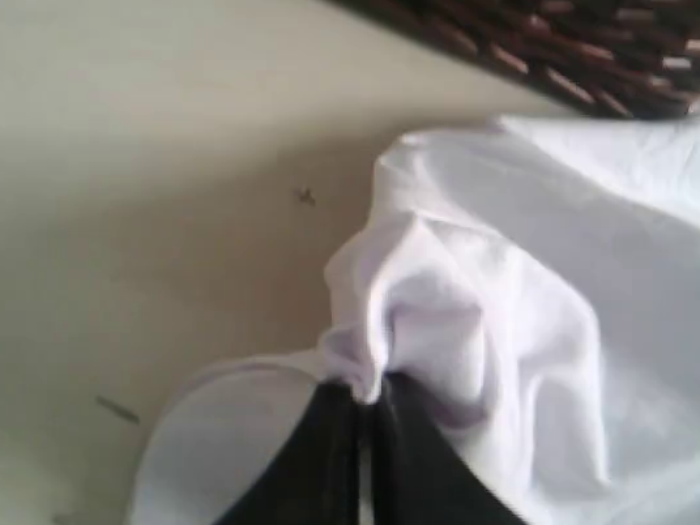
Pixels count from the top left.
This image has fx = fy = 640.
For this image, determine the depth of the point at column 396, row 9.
0.306 meters
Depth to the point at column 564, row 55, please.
0.320 meters
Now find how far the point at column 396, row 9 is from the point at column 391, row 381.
0.241 meters
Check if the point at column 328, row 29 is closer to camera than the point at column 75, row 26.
No
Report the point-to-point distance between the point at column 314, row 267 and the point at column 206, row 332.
0.048 meters
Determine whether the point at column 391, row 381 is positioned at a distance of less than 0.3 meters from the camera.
Yes
